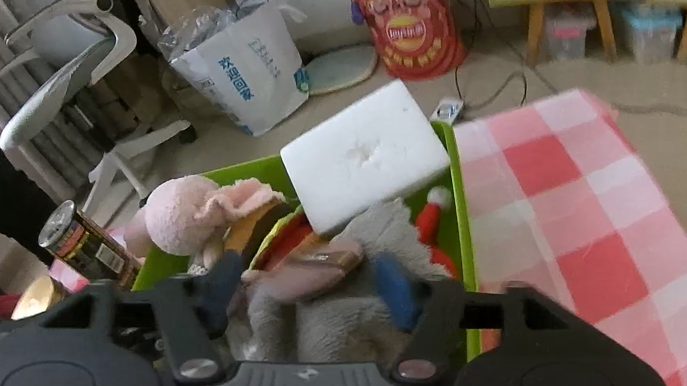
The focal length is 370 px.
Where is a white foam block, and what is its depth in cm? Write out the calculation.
Position in the image: (380, 149)
Edges: (298, 196), (428, 122)
Apparent span = sqrt((428 - 298)^2 + (196 - 122)^2) = 150 px
Actual span ≈ 9.7 cm
Depth = focal length * actual span / apparent span = 370 * 9.7 / 150 = 23.9 cm
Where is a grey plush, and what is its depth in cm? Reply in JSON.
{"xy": [347, 324], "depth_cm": 13.2}
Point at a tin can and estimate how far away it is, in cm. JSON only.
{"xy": [70, 235], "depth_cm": 27.4}
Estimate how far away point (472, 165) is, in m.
0.29
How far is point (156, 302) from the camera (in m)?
0.08
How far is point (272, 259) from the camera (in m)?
0.23
